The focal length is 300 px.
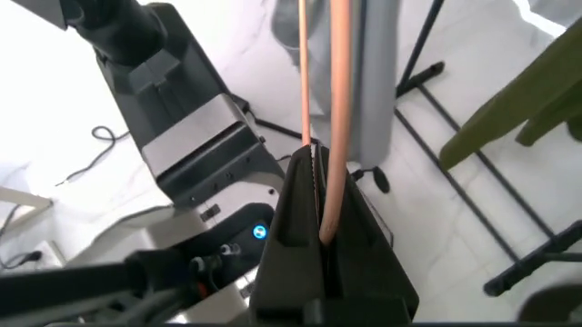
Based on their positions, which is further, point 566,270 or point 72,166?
point 72,166

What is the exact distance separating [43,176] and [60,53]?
1.901ft

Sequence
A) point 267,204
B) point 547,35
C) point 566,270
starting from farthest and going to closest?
1. point 547,35
2. point 566,270
3. point 267,204

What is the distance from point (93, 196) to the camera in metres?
1.118

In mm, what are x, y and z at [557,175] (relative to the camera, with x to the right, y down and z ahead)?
(943, 46, 1005)

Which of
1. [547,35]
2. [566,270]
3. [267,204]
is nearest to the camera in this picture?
[267,204]

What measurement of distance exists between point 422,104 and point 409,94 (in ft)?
0.209

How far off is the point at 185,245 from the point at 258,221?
0.306ft

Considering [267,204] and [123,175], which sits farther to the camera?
[123,175]

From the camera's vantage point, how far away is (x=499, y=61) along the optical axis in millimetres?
1158

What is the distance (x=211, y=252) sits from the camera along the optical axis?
37.5 centimetres

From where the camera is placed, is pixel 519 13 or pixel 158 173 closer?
pixel 158 173

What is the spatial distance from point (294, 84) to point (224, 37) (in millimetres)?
393

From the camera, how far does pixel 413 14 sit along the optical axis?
1.266 meters

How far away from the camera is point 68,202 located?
3.702ft

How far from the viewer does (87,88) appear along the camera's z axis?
125.3 cm

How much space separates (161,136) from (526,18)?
151.5 centimetres

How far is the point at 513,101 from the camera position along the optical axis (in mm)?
470

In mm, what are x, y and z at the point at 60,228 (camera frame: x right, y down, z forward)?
(-876, 253, 1106)

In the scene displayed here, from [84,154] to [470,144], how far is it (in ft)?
4.380

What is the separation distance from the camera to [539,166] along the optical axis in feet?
3.352

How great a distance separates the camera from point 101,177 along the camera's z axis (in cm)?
113.3

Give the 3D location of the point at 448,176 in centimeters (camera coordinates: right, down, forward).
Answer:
(57.0, 4.9, 103.4)
